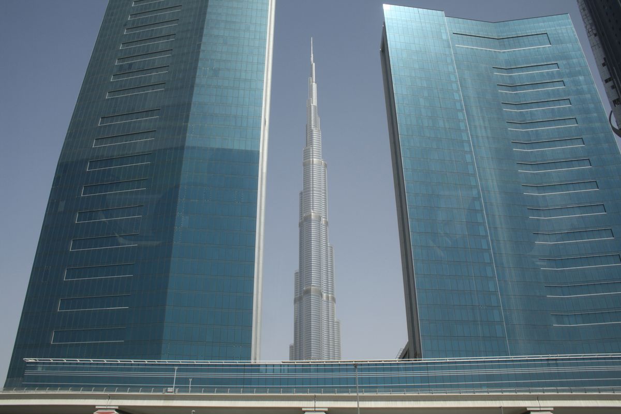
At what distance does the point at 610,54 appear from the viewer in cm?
7475

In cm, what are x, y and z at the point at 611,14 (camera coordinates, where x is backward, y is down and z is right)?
(-7000, -2566, 4005)

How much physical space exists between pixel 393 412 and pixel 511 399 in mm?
17191

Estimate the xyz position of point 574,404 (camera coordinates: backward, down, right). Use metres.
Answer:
(-75.81, 28.46, 38.08)

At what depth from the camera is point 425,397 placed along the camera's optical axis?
77625 millimetres

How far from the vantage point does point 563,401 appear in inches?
3007

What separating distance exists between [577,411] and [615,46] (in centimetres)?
5184

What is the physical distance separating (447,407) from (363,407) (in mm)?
12201

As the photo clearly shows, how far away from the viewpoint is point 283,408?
78.8 metres

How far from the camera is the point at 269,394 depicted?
79.8 metres

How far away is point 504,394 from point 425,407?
11658 millimetres

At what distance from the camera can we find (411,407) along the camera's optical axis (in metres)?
77.4

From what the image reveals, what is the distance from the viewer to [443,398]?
7688cm

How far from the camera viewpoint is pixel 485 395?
76812mm

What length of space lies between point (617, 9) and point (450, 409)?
192ft

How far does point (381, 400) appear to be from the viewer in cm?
7806

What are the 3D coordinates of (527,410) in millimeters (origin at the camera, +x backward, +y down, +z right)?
(-76375, 29498, 31452)

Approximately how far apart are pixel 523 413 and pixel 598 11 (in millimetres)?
59440
